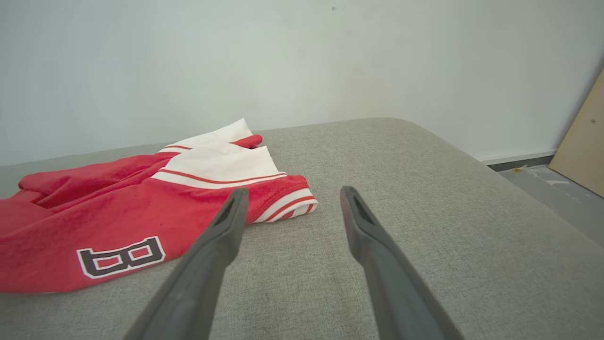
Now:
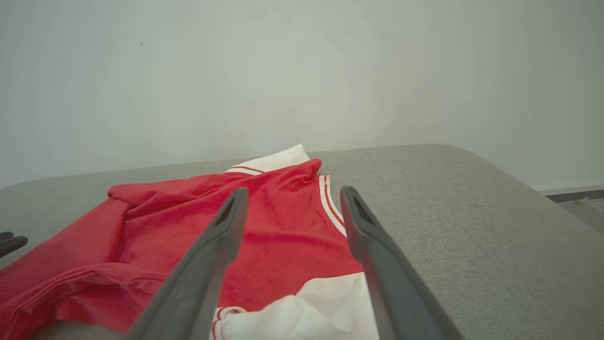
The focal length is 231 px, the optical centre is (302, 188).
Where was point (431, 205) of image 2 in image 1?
[371, 175]
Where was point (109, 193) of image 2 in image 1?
[20, 185]
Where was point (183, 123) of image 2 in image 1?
[117, 103]
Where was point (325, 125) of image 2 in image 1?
[277, 102]
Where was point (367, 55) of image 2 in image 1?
[315, 26]
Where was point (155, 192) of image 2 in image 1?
[68, 178]
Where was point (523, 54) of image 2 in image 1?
[466, 27]
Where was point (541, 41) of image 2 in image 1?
[484, 14]
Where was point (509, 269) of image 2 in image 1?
[439, 231]
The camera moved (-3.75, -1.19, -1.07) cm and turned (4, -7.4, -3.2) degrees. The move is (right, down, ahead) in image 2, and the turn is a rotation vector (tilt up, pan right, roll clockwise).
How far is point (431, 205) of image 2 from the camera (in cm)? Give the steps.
Match in image 1: (371, 175)
Lens distortion: small
With the camera's turn undone = (371, 175) rotated by (-4, 7.4, 3.2) degrees = (405, 196)
Disparity in x = 405 - 431 = -26 px
Pixels from centre = 405 - 302 = 103 px
Depth = (focal length × move right - pixels from centre × move ahead) / disparity = (231 × (-3.75) - 103 × (-1.07)) / (-26) = (-866.25 - (-110.21)) / (-26) = -756.04 / (-26) = 29.1 cm
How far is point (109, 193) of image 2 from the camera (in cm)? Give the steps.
Match in image 1: (20, 185)
Lens distortion: too large to triangulate
Depth ≈ 30.6 cm
